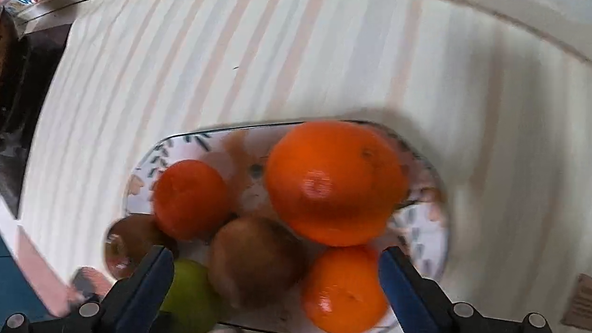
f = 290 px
### After rotating the picture half a turn, is the orange seen at 335,181 on the right or left of the green fruit seen at 194,304?
left

### Which half, top or bottom, does the green fruit seen at 194,304 occupy after the frame is given a three-quarter turn clockwise?
bottom

